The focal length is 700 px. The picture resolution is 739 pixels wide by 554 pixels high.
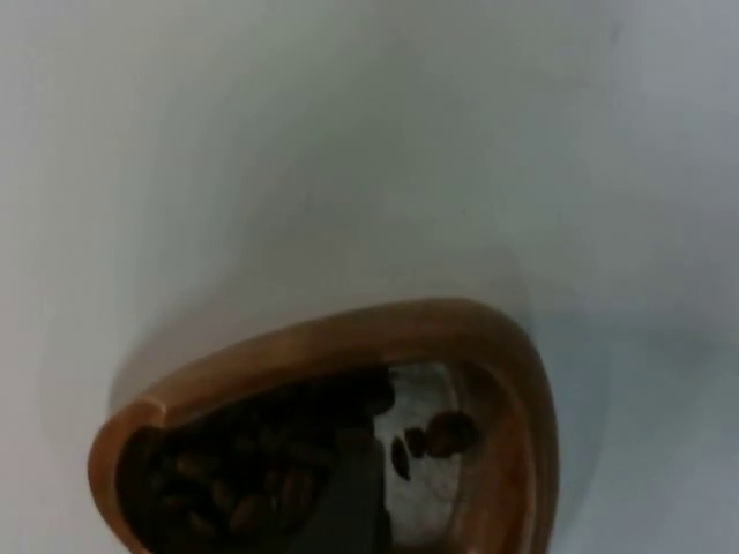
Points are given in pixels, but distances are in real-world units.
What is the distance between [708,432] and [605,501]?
29 mm

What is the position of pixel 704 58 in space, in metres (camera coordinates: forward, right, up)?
(0.153, 0.073, 0.052)

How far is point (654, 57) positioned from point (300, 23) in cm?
7.6

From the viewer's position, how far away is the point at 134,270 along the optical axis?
15.8 cm

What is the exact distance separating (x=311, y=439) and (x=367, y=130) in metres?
0.067

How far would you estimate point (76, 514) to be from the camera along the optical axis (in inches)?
6.55

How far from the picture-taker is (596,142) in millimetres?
155

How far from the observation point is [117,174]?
154 millimetres

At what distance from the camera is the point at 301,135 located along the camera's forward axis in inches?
6.05

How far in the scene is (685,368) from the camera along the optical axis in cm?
16.4

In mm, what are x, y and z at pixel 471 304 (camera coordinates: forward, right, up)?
(159, 23, -2)

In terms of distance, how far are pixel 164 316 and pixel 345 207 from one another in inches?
1.89

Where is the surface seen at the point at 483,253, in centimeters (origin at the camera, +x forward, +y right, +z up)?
(15.9, 2.6, 1.0)

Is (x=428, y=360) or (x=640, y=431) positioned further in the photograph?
(x=640, y=431)

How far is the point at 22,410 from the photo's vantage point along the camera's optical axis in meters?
0.162

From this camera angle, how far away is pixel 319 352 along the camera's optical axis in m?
0.139

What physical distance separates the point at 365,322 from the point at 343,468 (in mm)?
44

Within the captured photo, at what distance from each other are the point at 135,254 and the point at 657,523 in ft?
0.450

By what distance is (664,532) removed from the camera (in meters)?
0.170
